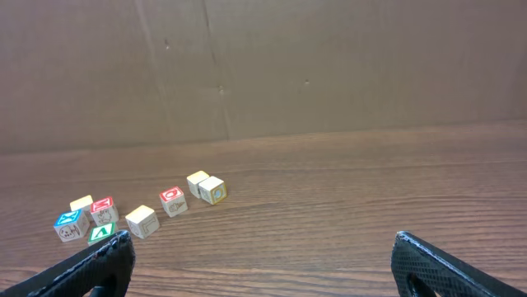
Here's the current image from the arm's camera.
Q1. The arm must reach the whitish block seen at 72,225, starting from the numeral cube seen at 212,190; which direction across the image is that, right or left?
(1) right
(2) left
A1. (2)

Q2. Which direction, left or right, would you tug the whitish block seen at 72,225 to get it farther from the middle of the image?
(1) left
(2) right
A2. (1)

